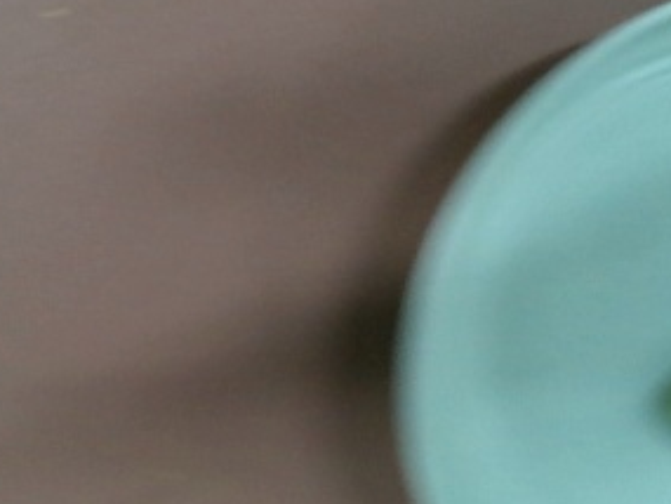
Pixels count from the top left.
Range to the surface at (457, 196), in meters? 0.250 metres
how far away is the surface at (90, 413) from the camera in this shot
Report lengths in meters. 0.247 metres
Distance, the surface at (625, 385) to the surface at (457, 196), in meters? 0.071 metres
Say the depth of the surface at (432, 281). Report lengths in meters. 0.231 metres
